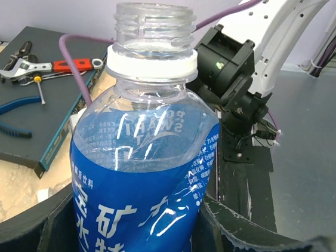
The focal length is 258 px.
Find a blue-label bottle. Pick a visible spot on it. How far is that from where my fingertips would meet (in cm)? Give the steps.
Where the fingertips would meet: pixel (137, 182), depth ≈ 14.8 cm
Blue-label bottle: pixel (145, 174), depth ≈ 8.0 cm
Forward = object depth - fingertip depth = 8.0 - 14.8 = -6.8 cm
Right of the fingertips ≈ 0.6 cm
Down from the fingertips ≈ -1.4 cm
Total distance = sqrt(forward^2 + right^2 + down^2) = sqrt((-6.8)^2 + 0.6^2 + (-1.4)^2) = 7.0 cm
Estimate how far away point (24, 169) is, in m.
0.565
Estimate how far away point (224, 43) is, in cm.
33.0
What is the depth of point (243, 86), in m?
0.320
